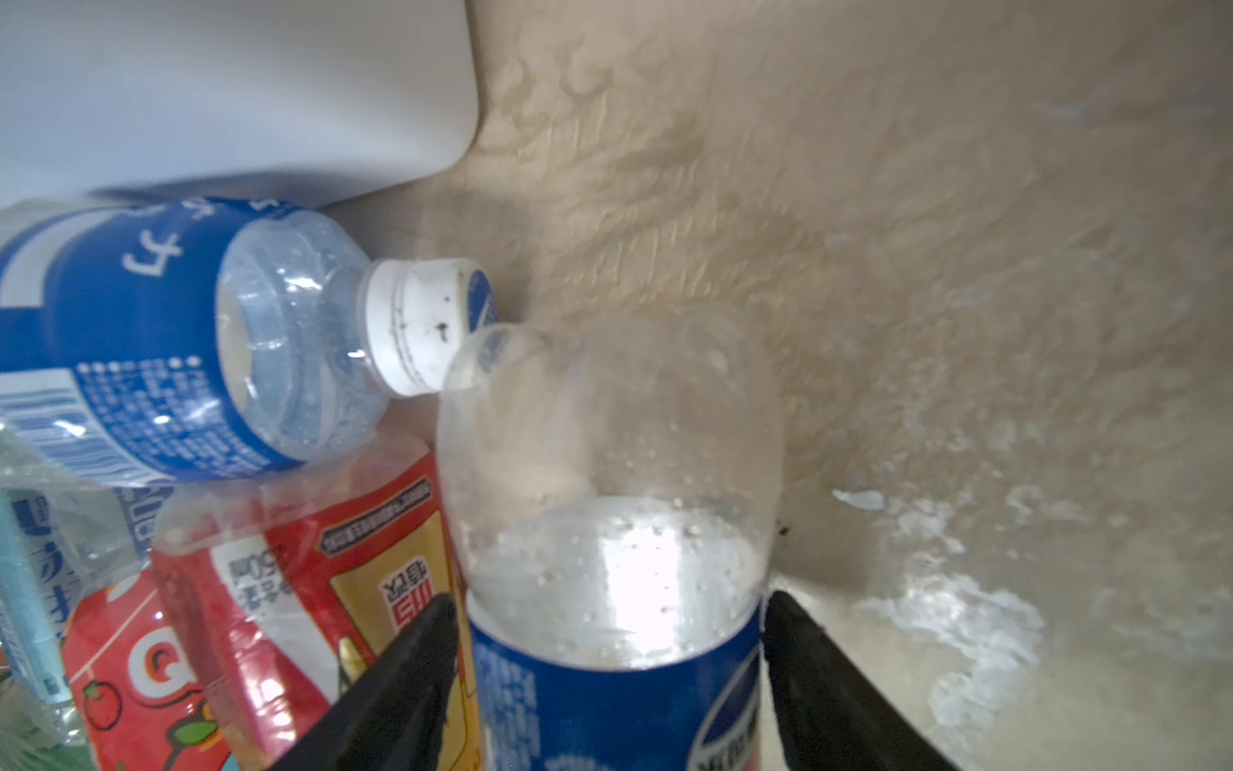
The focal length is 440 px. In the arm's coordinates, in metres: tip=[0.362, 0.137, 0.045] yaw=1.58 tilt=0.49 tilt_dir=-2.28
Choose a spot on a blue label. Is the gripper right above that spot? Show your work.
Blue label: pixel (665, 718)
Where the gripper would land: (605, 629)
Error right in the picture ≈ 0.020 m
Error up in the picture ≈ 0.007 m, after correcting for the viewing angle (in raw pixels, the point is below the landing spot)
Picture right, in the arm's axes = (cos(yaw), sin(yaw)) = (cos(1.58), sin(1.58)) = (-0.009, 1.000)
Picture up, in the arm's axes = (-sin(yaw), cos(yaw)) = (-1.000, -0.009)
Move = error right × picture right + error up × picture up = 0.020 × (-0.009, 1.000) + 0.007 × (-1.000, -0.009) = (-0.007, 0.020) m
New position = tip + move = (0.362, 0.137) + (-0.007, 0.020) = (0.355, 0.157) m
Length of the move = √((-0.007)² + 0.020²) = 0.021 m
Lined up (within 0.02 m)? 0.021 ≥ 0.02, so no
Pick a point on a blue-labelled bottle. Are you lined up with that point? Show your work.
Blue-labelled bottle: pixel (216, 344)
Where the gripper would land: (605, 629)
Error right in the picture ≈ -0.066 m
Error up in the picture ≈ 0.059 m
Picture right, in the arm's axes = (cos(yaw), sin(yaw)) = (cos(1.58), sin(1.58)) = (-0.009, 1.000)
Picture up, in the arm's axes = (-sin(yaw), cos(yaw)) = (-1.000, -0.009)
Move = error right × picture right + error up × picture up = -0.066 × (-0.009, 1.000) + 0.059 × (-1.000, -0.009) = (-0.058, -0.067) m
New position = tip + move = (0.362, 0.137) + (-0.058, -0.067) = (0.304, 0.070) m
Length of the move = √((-0.058)² + (-0.067)²) = 0.089 m
Lined up (within 0.02 m)? 0.089 ≥ 0.02, so no
